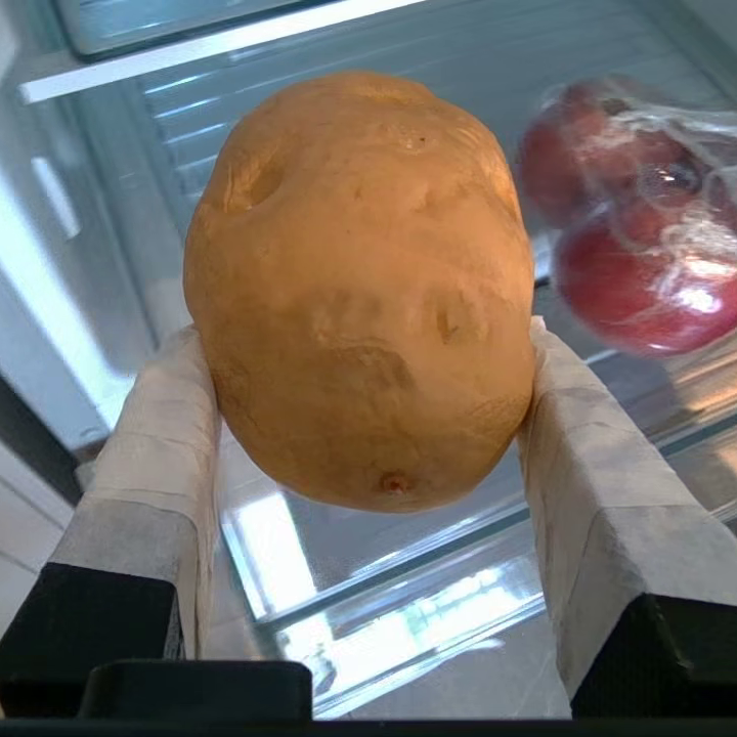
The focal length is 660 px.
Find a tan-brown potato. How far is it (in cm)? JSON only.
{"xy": [360, 287], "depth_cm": 9.3}
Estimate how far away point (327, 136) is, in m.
0.100
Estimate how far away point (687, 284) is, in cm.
27.4
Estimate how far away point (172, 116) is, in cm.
38.0
